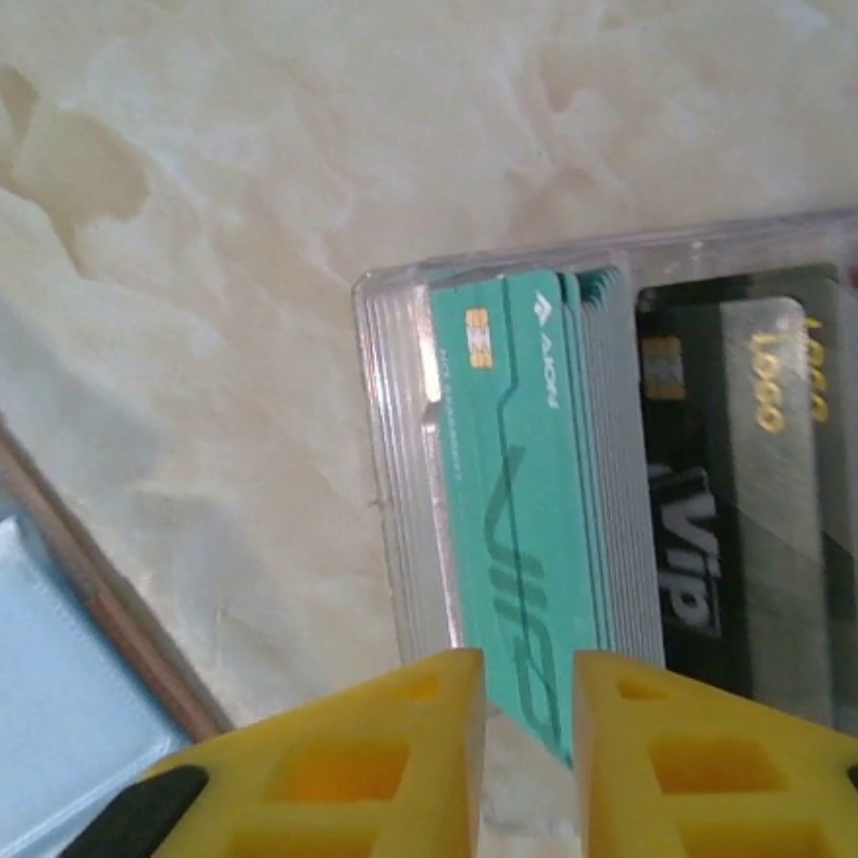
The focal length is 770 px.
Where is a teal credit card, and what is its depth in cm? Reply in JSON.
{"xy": [519, 525], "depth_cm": 13.9}
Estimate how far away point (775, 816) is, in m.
0.058
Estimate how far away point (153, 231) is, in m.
0.168
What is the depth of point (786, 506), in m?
0.121
